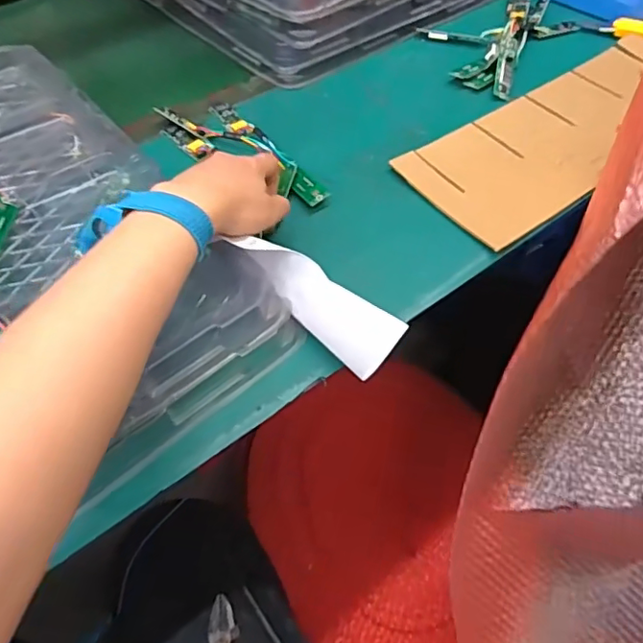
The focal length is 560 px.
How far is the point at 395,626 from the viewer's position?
0.74 meters

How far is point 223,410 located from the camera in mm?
371

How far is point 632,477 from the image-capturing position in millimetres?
551

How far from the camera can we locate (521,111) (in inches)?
21.00

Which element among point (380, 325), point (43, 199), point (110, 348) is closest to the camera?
point (110, 348)

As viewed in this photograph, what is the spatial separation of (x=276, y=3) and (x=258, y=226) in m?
0.27

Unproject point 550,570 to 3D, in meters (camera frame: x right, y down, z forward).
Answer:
(0.268, 0.285, 0.666)

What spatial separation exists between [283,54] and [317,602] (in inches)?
26.04

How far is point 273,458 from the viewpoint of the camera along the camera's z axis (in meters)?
0.84

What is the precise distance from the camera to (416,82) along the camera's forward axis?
0.57m

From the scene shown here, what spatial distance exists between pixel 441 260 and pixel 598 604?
1.624ft

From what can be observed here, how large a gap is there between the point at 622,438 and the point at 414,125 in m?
0.38

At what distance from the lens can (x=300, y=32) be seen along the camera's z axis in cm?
54.3

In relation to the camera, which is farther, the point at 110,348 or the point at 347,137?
the point at 347,137

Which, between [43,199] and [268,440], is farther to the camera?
[268,440]

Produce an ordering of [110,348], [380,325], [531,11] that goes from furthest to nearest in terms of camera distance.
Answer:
[531,11]
[380,325]
[110,348]

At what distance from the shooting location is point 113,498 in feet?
1.12

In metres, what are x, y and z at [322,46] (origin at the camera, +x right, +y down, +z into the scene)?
(0.002, -0.285, 0.555)

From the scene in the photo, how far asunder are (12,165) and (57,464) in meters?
0.33

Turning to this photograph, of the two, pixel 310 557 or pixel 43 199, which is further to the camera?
pixel 310 557

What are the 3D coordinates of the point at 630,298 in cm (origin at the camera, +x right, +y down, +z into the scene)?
(31.0, -2.4, 54.3)

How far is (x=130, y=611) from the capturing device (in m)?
0.50

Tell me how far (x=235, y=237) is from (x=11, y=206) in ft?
0.59
